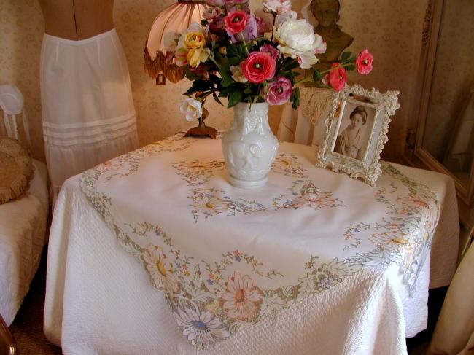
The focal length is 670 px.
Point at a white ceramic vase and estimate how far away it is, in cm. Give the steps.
Location: (249, 146)
Edge pixels: (247, 188), (251, 103)
Size in pixels = √((251 - 247)² + (188 - 103)²) = 85 px
Actual size ≈ 21.9 cm
Depth = focal length · actual size / size in pixels = 670 · 21.9 / 85 = 172.6 cm
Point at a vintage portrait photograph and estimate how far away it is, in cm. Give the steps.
Location: (357, 132)
Edge pixels: (343, 172), (372, 88)
Size in pixels = √((372 - 343)² + (172 - 88)²) = 89 px
Actual size ≈ 23.8 cm
Depth = focal length · actual size / size in pixels = 670 · 23.8 / 89 = 179.2 cm
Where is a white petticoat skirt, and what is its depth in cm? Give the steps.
Location: (85, 103)
Edge pixels: (55, 200), (88, 38)
Size in pixels = √((88 - 55)² + (200 - 38)²) = 165 px
Actual size ≈ 56.7 cm
Depth = focal length · actual size / size in pixels = 670 · 56.7 / 165 = 230.2 cm
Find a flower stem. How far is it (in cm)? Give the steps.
Location: (321, 73)
Edge pixels: (294, 84), (351, 63)
Size in pixels = √((351 - 294)² + (84 - 63)²) = 61 px
Actual size ≈ 15.3 cm
Depth = focal length · actual size / size in pixels = 670 · 15.3 / 61 = 168.0 cm
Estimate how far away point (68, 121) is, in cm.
228.8
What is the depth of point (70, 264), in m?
1.82
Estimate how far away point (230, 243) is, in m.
1.58
